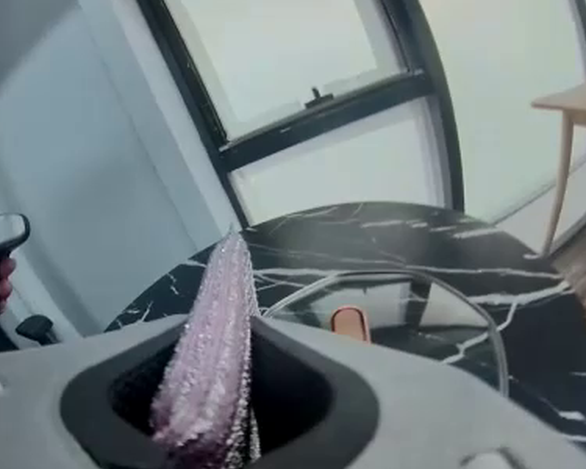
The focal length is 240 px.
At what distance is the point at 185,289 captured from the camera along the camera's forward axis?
48.9cm

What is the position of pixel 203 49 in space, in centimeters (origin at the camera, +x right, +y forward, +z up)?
(-30.5, 68.5, 70.9)

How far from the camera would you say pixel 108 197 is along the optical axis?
1.829 feet

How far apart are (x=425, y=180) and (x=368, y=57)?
59.7cm

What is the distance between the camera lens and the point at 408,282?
339 millimetres

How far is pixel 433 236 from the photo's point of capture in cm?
39.4

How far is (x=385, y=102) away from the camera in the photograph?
82.2 cm

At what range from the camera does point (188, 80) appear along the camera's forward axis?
0.66 metres

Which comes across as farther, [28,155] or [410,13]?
[410,13]

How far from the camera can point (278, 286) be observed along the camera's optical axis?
42.1cm

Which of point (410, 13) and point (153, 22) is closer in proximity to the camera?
point (153, 22)

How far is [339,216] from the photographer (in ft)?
1.83

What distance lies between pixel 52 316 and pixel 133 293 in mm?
307

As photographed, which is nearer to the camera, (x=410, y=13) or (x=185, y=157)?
(x=185, y=157)

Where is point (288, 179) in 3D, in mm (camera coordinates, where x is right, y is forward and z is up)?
(-14, 966, 228)

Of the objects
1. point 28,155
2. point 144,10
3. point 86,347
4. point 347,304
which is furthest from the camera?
point 144,10

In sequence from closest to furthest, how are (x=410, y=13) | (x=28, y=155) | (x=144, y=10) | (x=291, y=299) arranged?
(x=291, y=299)
(x=28, y=155)
(x=144, y=10)
(x=410, y=13)

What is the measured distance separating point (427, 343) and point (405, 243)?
0.619 feet

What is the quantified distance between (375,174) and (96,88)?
1076mm

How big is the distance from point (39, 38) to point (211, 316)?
938 millimetres

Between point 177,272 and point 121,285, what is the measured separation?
35.4cm

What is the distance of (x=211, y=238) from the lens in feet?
2.16

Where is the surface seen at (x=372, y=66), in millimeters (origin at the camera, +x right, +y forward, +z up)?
(357, 821, 650)
